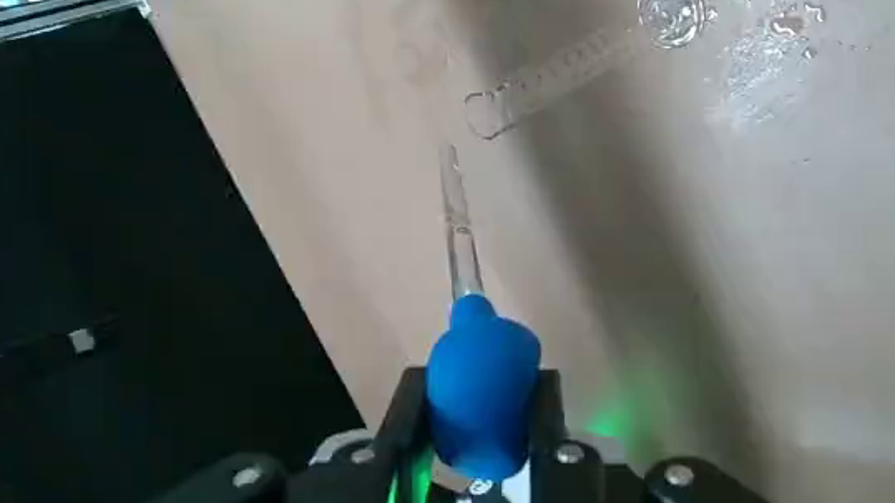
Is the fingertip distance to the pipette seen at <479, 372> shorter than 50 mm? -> yes
